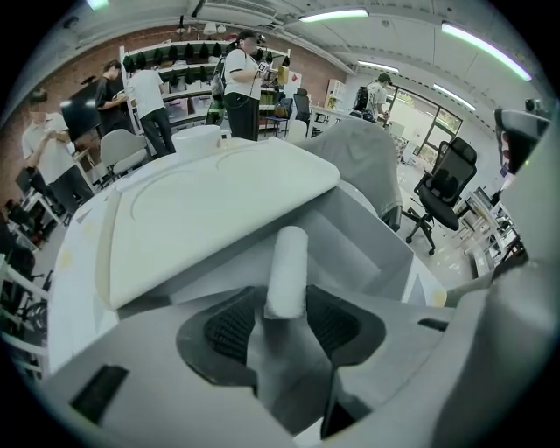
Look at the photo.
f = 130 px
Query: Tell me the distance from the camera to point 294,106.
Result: Measured from the camera, point 294,106 is 2.300 m away.
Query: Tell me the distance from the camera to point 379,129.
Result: Measured from the camera, point 379,129 is 0.396 m away.
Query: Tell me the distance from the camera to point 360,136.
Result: Measured from the camera, point 360,136 is 0.453 m away.
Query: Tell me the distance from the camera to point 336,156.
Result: Measured from the camera, point 336,156 is 0.545 m away.
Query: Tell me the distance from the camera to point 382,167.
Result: Measured from the camera, point 382,167 is 0.417 m away.
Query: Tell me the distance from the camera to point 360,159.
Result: Measured from the camera, point 360,159 is 0.491 m away.
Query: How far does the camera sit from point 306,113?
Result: From the look of it, point 306,113 is 2.343 m from the camera.
